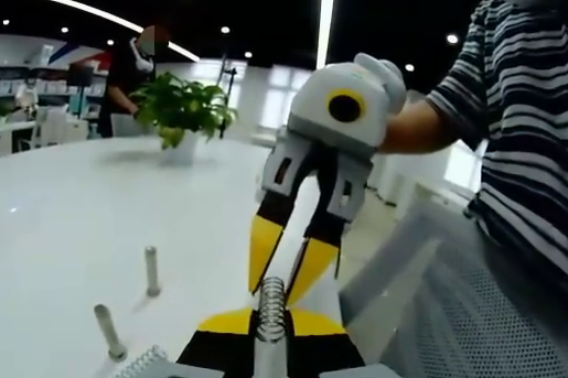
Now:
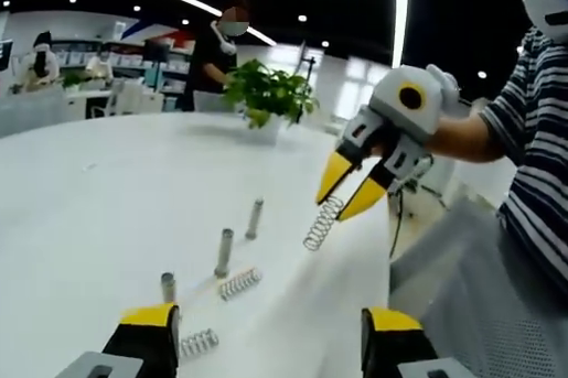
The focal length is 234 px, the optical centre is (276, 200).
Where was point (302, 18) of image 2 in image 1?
[225, 29]
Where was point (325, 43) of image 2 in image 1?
[248, 54]
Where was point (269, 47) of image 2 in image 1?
[192, 63]
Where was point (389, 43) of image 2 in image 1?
[314, 45]
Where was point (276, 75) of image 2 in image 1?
[189, 87]
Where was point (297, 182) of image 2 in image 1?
[215, 205]
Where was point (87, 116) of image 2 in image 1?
[14, 150]
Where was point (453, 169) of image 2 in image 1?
[387, 160]
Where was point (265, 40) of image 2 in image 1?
[188, 55]
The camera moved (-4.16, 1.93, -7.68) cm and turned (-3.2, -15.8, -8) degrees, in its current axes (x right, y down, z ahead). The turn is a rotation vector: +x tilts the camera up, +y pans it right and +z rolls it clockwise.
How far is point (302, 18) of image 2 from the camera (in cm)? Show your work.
In image 1: (225, 29)
Lens distortion: too large to triangulate
Depth ≈ 358.2 cm
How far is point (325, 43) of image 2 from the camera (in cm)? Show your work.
In image 1: (248, 54)
Lens distortion: too large to triangulate
Depth ≈ 409.7 cm
